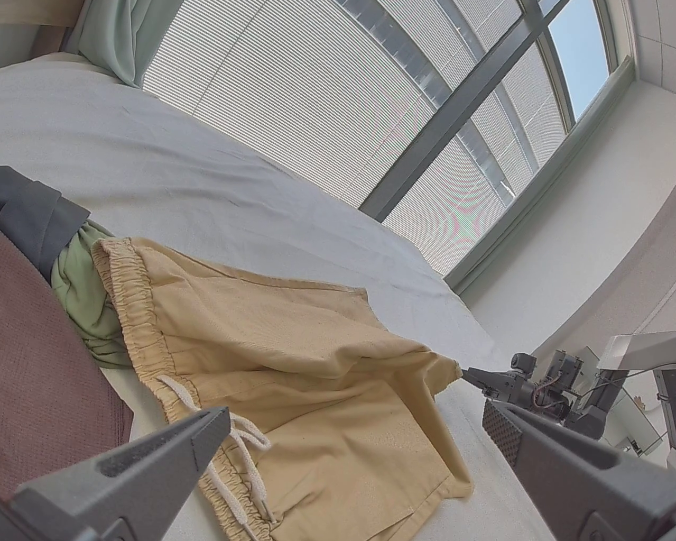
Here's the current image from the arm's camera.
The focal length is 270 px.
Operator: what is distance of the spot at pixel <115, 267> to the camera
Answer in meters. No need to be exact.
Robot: 0.17 meters
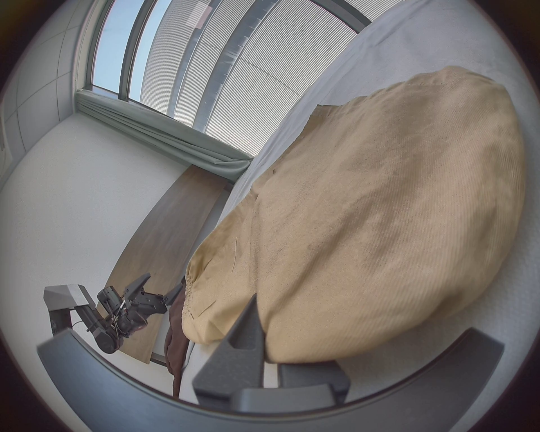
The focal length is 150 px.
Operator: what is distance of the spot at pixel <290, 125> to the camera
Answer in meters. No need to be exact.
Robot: 0.44 meters
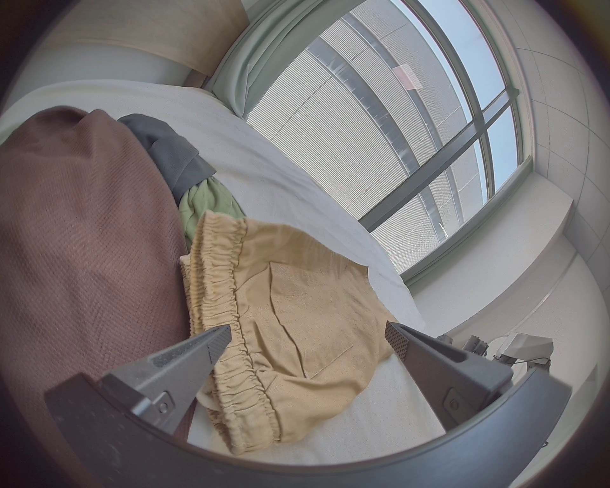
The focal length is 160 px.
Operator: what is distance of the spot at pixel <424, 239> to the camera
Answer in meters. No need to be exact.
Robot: 1.62 meters
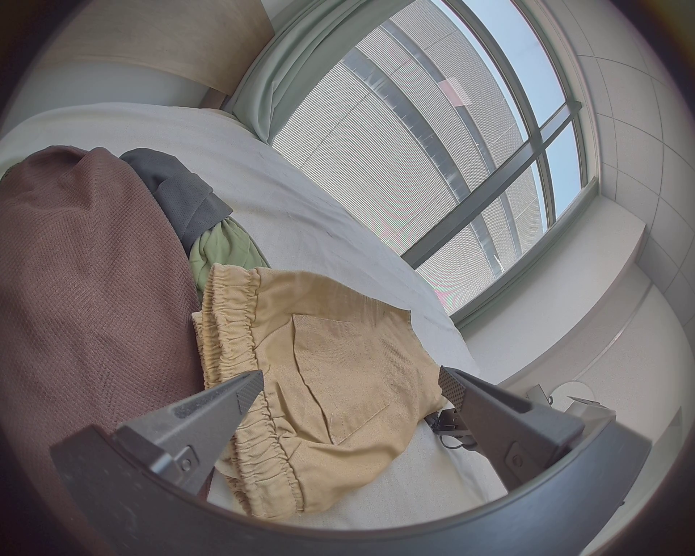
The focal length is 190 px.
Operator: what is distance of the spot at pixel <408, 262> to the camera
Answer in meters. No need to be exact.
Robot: 1.46 meters
